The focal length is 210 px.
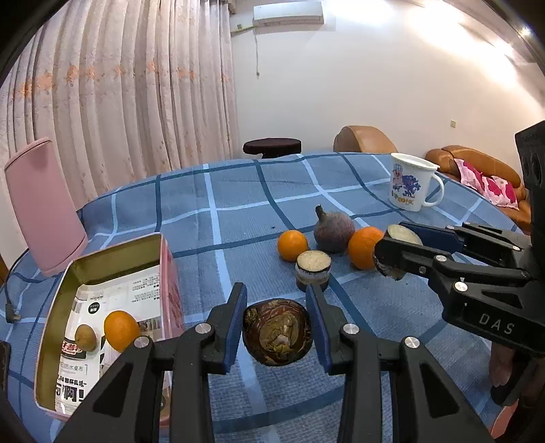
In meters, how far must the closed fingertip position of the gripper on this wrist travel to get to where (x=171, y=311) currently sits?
0.09

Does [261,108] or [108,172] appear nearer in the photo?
[108,172]

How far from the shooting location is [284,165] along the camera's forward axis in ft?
1.39

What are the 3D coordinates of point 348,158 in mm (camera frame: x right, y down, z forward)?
(175, -181, 454)

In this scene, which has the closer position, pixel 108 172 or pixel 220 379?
pixel 220 379

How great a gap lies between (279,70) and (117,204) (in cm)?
249.8

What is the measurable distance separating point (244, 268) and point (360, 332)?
172mm

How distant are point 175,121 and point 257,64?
1.44m

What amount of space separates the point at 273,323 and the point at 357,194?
1.183 ft

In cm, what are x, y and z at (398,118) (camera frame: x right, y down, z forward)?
(149.3, -141.5, 192.4)

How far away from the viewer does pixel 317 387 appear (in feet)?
0.39

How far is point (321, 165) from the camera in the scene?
43.3 centimetres

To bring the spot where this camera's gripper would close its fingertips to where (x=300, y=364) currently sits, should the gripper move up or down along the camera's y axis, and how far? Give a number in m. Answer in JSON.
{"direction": "down", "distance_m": 0.063}

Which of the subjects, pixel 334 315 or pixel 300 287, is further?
pixel 300 287

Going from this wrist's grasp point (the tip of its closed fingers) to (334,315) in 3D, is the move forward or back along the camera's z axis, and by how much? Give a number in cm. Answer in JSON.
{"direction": "back", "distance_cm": 4.4}

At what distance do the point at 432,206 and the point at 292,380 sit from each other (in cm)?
41.7

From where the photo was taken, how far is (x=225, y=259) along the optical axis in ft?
0.80

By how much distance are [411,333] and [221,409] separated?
0.554 feet

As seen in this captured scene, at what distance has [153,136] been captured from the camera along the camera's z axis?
109.6cm

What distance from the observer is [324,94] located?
6.605 ft

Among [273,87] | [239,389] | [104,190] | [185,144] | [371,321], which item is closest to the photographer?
[239,389]

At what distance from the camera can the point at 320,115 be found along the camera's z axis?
2170 millimetres

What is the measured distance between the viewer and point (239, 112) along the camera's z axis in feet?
7.45

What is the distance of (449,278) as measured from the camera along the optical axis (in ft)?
0.25

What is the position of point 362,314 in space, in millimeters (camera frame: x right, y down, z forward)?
(81, 74, 172)

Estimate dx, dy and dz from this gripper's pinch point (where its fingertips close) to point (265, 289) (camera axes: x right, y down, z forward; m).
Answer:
(-0.009, 0.020, 0.074)

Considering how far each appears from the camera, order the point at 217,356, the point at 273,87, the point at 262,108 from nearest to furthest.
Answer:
the point at 217,356 → the point at 273,87 → the point at 262,108
